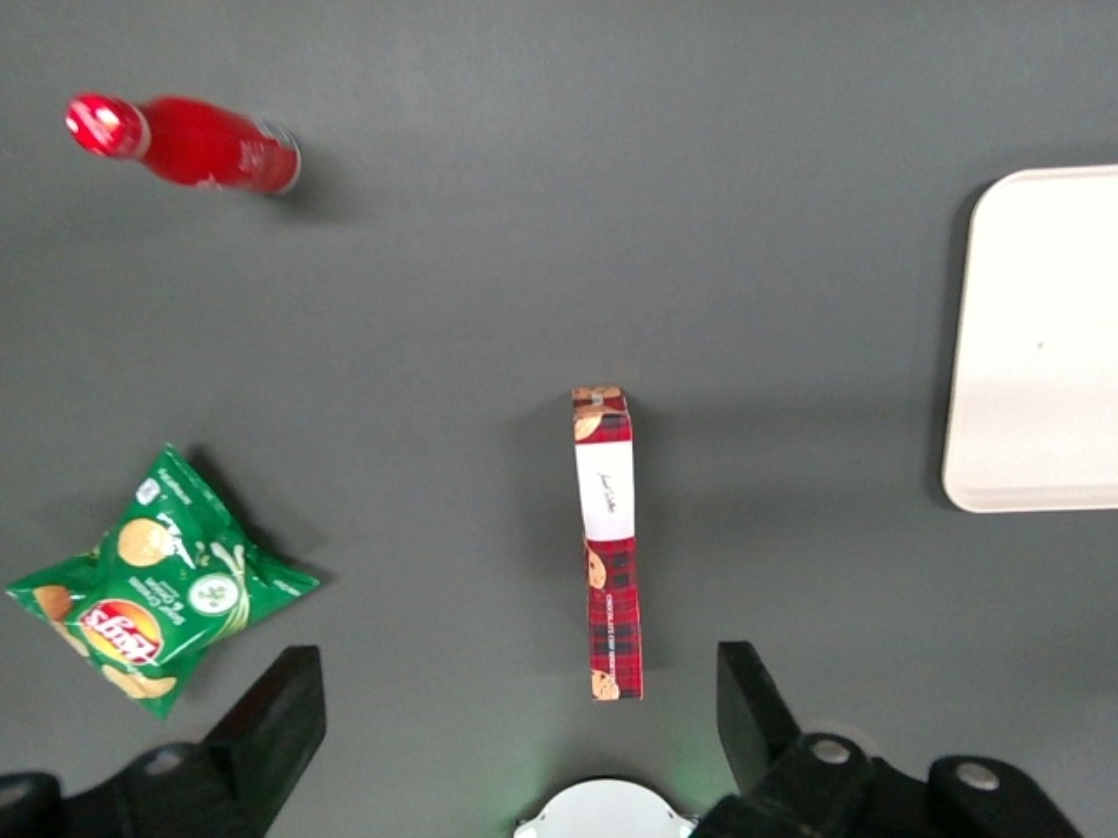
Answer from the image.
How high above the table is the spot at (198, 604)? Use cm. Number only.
6.5
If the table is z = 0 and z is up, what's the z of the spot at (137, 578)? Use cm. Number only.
6.5
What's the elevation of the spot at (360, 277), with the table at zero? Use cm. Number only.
0.0
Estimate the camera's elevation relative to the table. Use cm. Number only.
53.3
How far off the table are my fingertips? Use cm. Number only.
39.3
